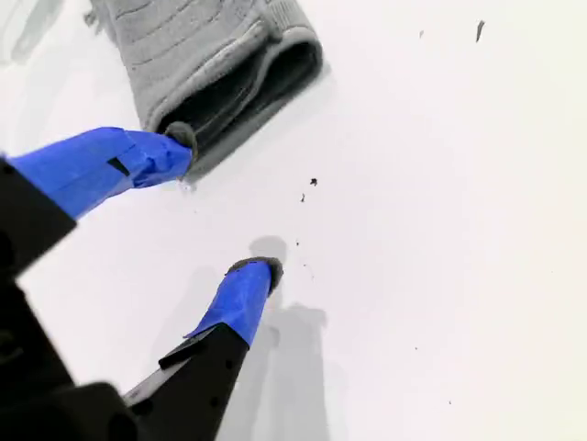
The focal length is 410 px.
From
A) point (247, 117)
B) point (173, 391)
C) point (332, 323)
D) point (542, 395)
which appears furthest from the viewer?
point (247, 117)

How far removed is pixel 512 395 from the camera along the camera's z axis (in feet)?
0.42

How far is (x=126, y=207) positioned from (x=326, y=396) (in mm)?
150

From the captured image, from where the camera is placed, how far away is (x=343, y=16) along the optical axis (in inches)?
8.09

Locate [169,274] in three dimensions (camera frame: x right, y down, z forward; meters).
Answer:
(-0.063, 0.027, 0.205)

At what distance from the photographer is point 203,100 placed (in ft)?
0.65

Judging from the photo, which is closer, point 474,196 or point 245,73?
point 474,196

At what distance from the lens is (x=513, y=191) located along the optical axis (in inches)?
5.77

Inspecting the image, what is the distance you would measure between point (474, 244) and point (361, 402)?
0.07 m

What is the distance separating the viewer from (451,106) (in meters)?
0.17

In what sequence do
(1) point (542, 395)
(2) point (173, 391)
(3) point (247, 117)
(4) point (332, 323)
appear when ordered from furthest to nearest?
(3) point (247, 117) > (4) point (332, 323) > (1) point (542, 395) > (2) point (173, 391)

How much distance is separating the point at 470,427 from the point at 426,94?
12.5 cm

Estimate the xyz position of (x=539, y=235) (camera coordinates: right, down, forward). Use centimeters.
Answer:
(8.1, 0.5, 13.9)

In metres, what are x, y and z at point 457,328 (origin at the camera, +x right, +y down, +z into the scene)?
(0.054, 0.037, 0.140)

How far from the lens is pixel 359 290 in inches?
6.25

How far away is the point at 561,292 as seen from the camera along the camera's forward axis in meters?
0.13

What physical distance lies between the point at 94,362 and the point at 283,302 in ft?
0.37

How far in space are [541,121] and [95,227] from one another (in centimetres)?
22.4

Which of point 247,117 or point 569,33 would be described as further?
point 247,117

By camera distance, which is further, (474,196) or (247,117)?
(247,117)

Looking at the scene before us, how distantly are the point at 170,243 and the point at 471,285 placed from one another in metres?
0.14

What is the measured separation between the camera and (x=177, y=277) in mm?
202

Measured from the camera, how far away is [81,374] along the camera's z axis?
214mm
